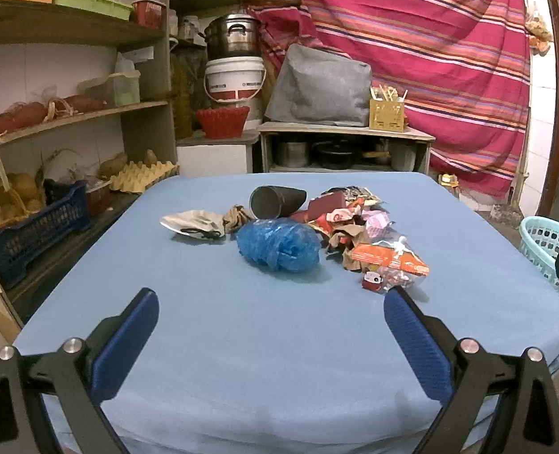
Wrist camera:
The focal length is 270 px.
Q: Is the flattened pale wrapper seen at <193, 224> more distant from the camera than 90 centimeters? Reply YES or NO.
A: NO.
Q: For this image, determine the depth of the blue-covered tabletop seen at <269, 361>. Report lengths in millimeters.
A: I'd say 221 millimeters.
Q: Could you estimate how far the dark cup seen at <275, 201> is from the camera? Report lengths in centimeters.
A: About 41 centimeters.
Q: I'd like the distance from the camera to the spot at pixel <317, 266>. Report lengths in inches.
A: Around 14 inches.
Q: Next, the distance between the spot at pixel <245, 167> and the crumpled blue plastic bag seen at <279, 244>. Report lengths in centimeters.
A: About 82 centimeters.
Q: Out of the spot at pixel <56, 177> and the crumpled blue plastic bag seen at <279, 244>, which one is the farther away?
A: The spot at pixel <56, 177> is further.
